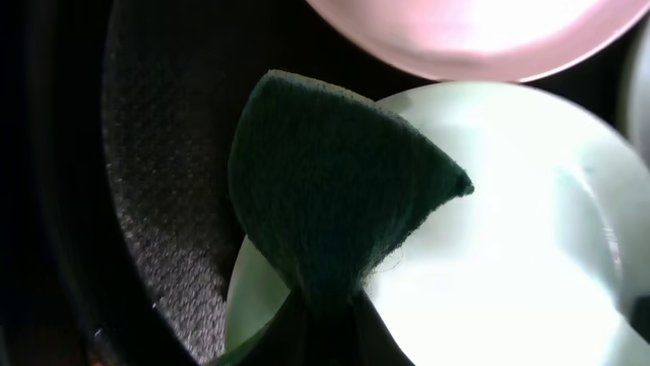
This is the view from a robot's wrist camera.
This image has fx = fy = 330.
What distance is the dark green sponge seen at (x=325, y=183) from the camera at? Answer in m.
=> ~0.085 m.
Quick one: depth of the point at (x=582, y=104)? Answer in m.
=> ~0.148 m.
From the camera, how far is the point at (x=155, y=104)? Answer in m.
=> ~0.126 m.
